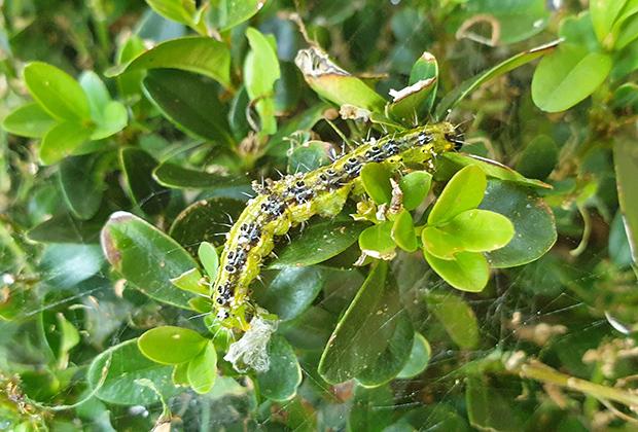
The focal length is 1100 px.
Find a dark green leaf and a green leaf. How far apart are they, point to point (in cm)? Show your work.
Dark green leaf: pixel (189, 103), depth ~ 13.4 cm
Green leaf: pixel (183, 59), depth ~ 13.2 cm
Offset across the image ~ 0.5 cm
Depth offset = 13.4 - 13.2 = 0.2 cm
Straight-line distance = sqrt(offset across the image**2 + depth offset**2) = sqrt(0.5**2 + 0.2**2) = 0.5 cm
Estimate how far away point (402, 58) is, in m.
0.142
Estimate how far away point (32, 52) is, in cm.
16.2
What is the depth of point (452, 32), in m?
0.142
